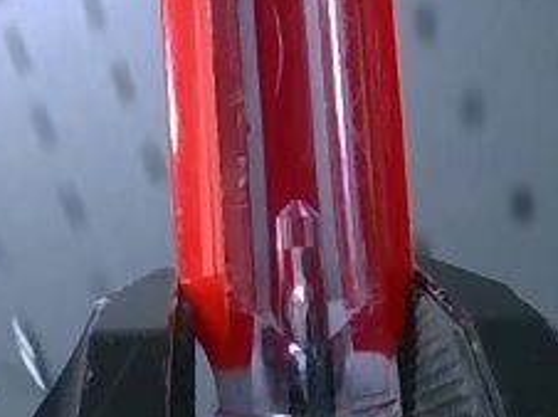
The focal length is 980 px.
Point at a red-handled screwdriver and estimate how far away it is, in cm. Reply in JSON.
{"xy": [285, 97], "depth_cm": 9.1}
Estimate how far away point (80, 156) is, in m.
0.23
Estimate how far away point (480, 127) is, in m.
0.19
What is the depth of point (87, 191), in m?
0.23
